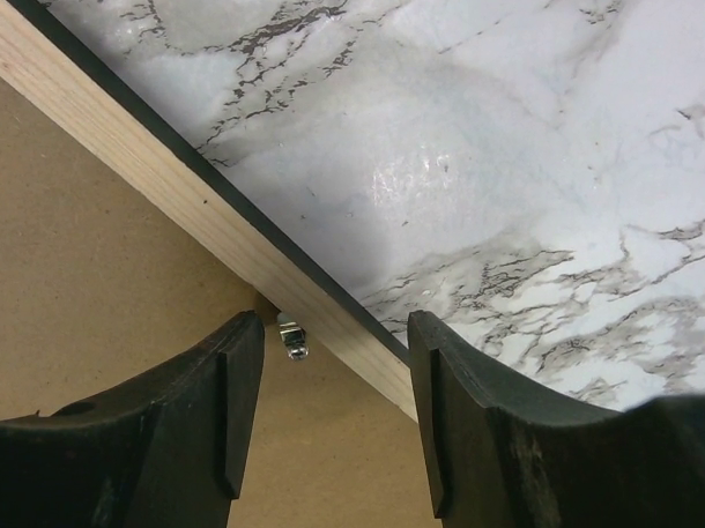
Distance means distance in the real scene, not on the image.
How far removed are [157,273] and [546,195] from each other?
0.142 meters

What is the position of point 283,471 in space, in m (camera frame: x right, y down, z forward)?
(-0.030, 0.090, 0.195)

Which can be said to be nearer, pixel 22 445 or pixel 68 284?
pixel 22 445

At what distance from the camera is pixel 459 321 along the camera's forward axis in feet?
0.619

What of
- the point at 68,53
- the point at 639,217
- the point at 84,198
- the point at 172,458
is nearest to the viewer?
the point at 172,458

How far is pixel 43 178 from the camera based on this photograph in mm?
131

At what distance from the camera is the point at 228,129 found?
139mm

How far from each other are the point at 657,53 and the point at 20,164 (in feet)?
0.677

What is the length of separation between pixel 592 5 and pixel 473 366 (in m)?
0.126

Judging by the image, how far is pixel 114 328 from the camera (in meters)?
0.154

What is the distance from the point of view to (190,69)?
0.428ft

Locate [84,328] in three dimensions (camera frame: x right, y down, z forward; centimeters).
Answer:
(-9.0, 2.2, 15.2)

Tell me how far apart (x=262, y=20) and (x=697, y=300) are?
222mm

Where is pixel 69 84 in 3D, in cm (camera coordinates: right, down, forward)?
(-7.4, -4.7, 11.7)

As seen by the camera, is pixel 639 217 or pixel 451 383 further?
pixel 639 217

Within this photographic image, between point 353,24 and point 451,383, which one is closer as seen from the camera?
point 451,383

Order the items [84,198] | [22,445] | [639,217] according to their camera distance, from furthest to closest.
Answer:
[639,217], [84,198], [22,445]

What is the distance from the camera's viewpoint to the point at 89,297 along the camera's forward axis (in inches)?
5.82

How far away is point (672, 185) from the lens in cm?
17.9

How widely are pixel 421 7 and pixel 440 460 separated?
125 mm

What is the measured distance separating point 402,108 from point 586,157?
2.91 inches

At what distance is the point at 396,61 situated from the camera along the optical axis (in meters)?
0.140

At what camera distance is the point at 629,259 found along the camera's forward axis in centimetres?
19.1
